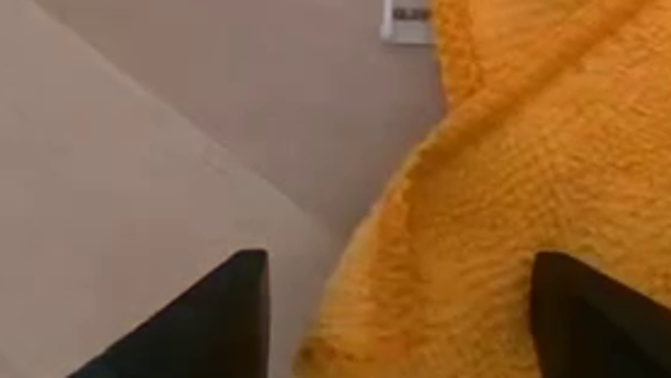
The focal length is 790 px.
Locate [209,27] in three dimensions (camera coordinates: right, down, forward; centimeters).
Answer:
(-1.8, -2.4, 11.5)

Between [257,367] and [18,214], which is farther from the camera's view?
[18,214]

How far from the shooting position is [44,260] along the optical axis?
0.390 feet

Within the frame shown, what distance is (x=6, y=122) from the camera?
0.119 meters

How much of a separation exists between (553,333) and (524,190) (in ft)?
0.060

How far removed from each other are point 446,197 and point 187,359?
1.75 inches

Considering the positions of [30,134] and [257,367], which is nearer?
[257,367]

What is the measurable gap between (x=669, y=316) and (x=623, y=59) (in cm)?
3.5

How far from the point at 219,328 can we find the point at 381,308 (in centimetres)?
2.9

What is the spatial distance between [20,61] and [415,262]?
0.067 meters

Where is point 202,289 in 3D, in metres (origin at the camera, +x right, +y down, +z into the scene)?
(-0.015, 0.011, 0.088)

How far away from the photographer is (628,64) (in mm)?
100

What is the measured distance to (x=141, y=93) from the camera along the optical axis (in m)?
0.116

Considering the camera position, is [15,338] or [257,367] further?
[15,338]

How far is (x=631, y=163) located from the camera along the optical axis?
100mm

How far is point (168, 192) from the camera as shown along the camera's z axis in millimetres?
116

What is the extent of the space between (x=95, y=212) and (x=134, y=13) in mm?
30

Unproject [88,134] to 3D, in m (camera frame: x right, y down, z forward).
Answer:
(-0.037, -0.008, 0.117)

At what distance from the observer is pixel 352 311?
10.1 cm

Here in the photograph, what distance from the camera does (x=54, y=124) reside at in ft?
0.387

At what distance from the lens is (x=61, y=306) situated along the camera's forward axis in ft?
0.390
